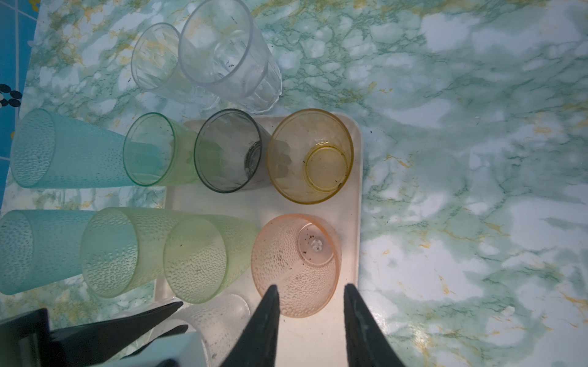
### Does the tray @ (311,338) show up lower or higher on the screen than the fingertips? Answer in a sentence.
In the photo, the tray @ (311,338) appears lower than the fingertips.

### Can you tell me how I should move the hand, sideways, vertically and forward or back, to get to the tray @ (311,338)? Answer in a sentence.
Head 0.1 inches right, 6.5 inches down and 2.7 inches forward.

